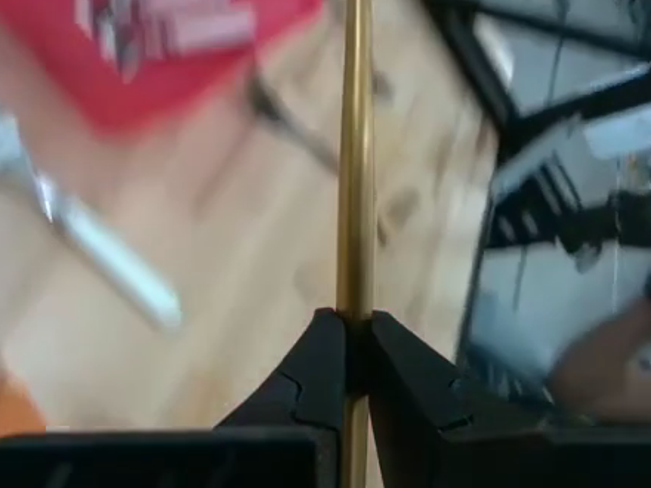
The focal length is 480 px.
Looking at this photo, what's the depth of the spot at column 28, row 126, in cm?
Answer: The spot at column 28, row 126 sits about 24.3 cm away.
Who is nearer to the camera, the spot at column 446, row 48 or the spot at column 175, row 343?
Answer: That would be the spot at column 175, row 343.
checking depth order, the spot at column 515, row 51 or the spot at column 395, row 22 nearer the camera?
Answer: The spot at column 395, row 22 is closer to the camera.
